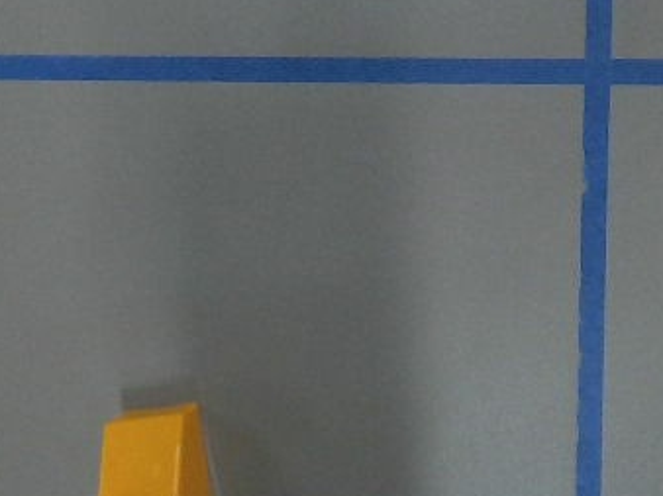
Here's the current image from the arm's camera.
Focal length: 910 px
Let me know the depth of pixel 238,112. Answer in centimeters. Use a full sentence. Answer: Pixel 238,112 has a depth from the camera of 36.2 centimetres.
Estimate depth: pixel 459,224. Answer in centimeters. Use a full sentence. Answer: The distance between the camera and pixel 459,224 comes out to 35.1 centimetres.
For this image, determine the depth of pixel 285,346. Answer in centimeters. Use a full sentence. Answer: Pixel 285,346 lies at roughly 36.7 centimetres from the camera.
